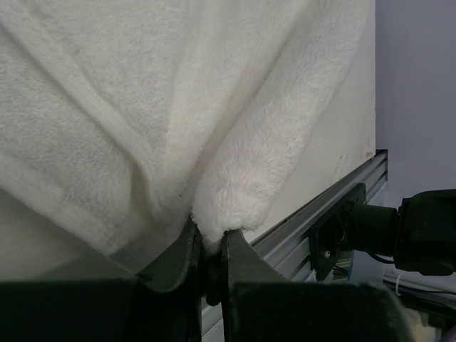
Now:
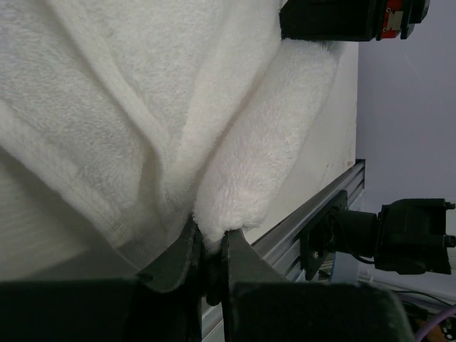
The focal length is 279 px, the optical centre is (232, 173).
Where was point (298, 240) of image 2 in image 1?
[306, 238]
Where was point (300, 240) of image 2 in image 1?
[309, 238]
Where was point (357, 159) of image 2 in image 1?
[378, 150]
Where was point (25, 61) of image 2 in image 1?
out of view
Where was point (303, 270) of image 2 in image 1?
[313, 270]
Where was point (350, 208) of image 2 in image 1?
[369, 202]
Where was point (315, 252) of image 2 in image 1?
[326, 251]
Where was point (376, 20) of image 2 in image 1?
moved
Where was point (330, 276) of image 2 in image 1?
[348, 275]
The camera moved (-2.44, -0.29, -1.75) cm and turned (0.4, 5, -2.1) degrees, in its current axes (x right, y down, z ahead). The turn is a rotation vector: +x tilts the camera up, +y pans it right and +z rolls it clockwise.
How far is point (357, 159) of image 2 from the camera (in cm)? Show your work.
In image 1: (378, 150)
Lens distortion: small
Without the rotation = (378, 150) rotated by (-0.4, -5, 2.1) degrees = (349, 158)
Shift in x = 349 - 357 = -8 px, too small to triangulate
Estimated depth ≈ 65.3 cm
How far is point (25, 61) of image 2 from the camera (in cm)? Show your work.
In image 1: out of view, so can't triangulate
Estimated depth ≈ 8.8 cm
